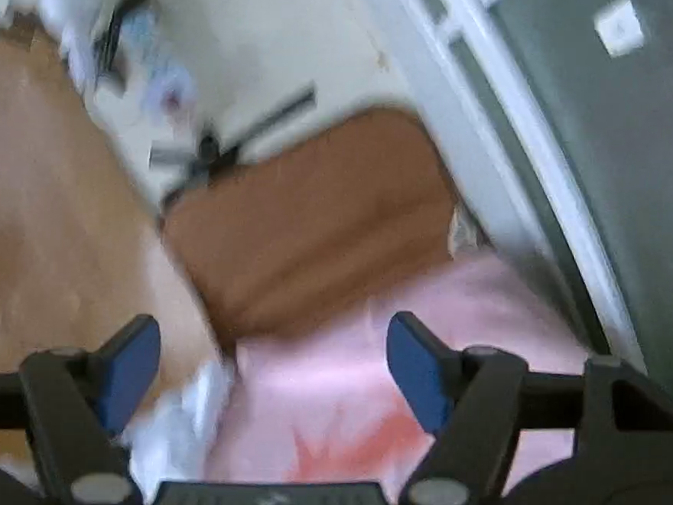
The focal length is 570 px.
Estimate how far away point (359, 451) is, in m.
0.335
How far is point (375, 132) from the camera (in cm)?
63.3
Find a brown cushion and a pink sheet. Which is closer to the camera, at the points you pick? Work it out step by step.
Brown cushion: at (330, 222), depth ≈ 64.4 cm
Pink sheet: at (318, 408), depth ≈ 43.2 cm
Depths: 43.2 < 64.4
Answer: pink sheet
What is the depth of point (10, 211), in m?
0.692
